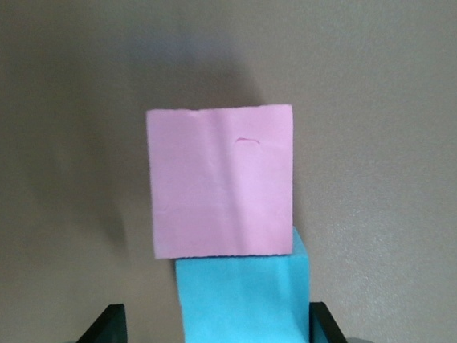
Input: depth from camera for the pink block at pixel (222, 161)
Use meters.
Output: Depth: 0.128 meters.
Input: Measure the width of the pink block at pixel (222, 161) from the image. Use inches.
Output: My estimate is 2.3 inches.
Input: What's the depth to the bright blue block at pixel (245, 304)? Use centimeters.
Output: I'd say 13.8 centimeters.
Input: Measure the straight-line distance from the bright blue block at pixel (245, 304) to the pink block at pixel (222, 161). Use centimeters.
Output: Approximately 6.5 centimeters.
